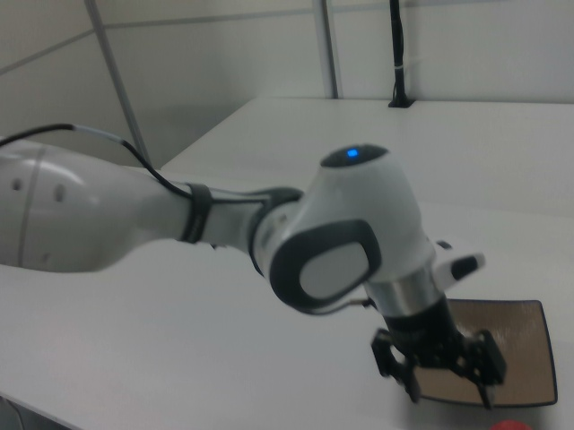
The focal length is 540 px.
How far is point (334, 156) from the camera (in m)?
0.547
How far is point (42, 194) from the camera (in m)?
0.431
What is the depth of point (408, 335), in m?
0.597
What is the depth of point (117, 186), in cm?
46.8
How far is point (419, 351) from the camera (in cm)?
63.7
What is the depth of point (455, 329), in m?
0.612
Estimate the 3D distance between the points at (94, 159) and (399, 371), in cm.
43.7
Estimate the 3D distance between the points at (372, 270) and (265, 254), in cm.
10.7
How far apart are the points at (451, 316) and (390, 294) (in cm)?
9.3
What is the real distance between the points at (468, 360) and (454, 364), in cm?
2.3
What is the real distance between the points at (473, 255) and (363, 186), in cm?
15.8
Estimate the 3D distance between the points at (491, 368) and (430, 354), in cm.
6.7
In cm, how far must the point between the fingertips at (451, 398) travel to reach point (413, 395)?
4.6
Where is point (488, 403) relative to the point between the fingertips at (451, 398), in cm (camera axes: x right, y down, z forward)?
3.1, -0.7, -4.0
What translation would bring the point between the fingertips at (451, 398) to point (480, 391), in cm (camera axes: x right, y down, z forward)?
2.0, -2.2, -4.5
